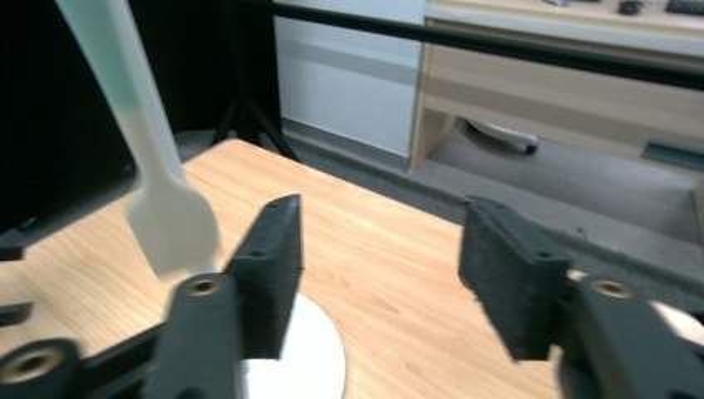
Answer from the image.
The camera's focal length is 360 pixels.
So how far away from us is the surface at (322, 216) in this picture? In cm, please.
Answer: About 56.2 centimeters.
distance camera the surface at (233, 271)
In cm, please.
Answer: About 7.2 centimeters.
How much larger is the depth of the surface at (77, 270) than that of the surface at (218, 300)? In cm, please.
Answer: About 41.2 centimeters.
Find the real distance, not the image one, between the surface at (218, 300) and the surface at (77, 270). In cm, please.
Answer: About 54.0 centimeters.
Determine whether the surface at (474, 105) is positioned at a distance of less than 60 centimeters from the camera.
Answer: No.
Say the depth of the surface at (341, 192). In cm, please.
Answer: About 61.4 centimeters.
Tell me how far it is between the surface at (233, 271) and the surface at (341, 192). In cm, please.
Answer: About 54.3 centimeters.
